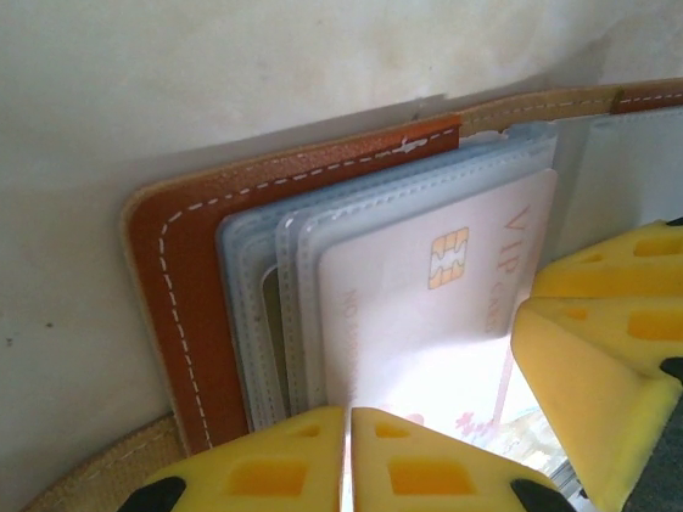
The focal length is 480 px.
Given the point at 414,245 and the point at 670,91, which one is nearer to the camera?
the point at 414,245

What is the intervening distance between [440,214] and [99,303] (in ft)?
0.177

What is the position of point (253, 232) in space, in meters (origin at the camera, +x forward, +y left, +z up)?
(0.066, 0.012, 0.003)

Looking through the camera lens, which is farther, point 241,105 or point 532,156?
point 532,156

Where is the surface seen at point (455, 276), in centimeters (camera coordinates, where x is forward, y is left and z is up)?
(9.2, -2.2, -0.4)

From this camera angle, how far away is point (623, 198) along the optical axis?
4.80 inches

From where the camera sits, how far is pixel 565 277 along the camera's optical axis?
4.39 inches

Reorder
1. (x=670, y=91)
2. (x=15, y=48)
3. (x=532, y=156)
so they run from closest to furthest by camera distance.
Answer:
(x=15, y=48) → (x=532, y=156) → (x=670, y=91)

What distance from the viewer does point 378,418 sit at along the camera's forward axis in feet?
0.272

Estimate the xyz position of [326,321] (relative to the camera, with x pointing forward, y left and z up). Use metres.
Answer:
(0.077, 0.002, -0.011)

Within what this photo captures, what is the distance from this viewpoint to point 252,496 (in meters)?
0.060

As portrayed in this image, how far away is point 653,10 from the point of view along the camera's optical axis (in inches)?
4.37

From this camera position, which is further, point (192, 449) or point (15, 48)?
point (192, 449)

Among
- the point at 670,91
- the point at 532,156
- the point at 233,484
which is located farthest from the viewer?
the point at 670,91

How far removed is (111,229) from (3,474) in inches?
1.60

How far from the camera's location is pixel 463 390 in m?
0.116

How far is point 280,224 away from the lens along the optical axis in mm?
67

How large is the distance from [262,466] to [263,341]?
0.061 feet

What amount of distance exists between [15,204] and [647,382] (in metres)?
0.090

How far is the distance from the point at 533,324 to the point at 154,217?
0.079 metres

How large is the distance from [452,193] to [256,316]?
3.9 centimetres

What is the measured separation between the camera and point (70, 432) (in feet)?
0.235

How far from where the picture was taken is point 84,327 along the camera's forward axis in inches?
2.57
